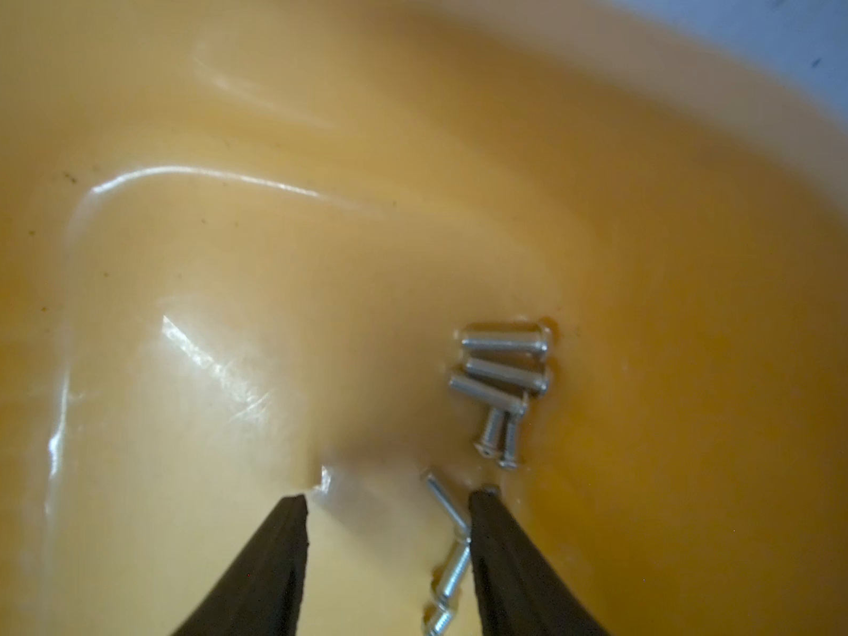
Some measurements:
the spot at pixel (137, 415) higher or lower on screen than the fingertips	Higher.
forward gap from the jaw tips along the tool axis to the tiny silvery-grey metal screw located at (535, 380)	0.022 m.
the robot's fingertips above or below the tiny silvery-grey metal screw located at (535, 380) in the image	Below.
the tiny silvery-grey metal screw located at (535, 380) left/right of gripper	Right.
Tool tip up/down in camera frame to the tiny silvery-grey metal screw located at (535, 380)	Up.
